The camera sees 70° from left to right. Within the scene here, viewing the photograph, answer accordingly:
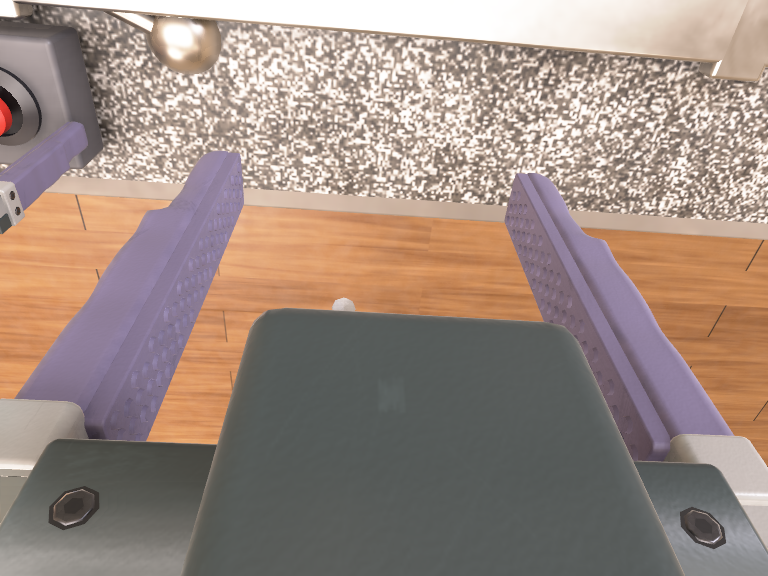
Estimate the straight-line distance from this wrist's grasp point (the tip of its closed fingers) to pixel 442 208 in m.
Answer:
0.31

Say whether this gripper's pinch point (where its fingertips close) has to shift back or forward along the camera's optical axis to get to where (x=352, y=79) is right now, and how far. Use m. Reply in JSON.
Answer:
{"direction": "forward", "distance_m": 0.237}

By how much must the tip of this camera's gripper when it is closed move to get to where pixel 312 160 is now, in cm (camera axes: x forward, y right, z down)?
(27.4, -5.6, -7.2)

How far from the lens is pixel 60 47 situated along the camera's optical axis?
35.8 cm

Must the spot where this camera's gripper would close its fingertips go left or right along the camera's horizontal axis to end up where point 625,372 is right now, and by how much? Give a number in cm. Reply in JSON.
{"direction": "right", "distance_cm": 4.4}

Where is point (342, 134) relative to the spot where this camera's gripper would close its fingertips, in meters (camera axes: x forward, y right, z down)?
(0.261, -0.031, -0.090)

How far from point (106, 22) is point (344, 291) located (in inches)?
50.20

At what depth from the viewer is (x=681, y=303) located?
1683mm

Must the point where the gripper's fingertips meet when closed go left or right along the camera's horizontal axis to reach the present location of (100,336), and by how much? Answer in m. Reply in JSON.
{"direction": "left", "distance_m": 0.045}

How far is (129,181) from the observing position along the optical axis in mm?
448

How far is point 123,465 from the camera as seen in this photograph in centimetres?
6.0

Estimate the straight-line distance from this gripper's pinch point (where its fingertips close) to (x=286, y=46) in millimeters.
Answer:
273

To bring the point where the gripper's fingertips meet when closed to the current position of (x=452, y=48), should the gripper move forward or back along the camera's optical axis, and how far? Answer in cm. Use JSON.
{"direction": "forward", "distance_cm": 22.5}

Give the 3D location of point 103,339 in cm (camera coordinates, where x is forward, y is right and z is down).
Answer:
(9.0, -4.6, 0.9)

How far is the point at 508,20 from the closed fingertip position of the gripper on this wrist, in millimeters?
256

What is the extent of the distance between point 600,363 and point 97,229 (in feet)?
5.36

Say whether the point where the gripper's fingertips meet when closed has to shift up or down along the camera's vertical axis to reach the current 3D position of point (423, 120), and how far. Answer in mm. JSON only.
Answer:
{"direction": "up", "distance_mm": 99}

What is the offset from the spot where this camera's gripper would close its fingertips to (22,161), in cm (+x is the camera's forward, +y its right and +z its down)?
(15.3, -21.0, -4.4)

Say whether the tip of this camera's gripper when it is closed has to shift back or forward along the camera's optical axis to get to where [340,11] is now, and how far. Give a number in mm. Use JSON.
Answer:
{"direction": "forward", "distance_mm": 188}

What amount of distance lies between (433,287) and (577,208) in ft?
3.82
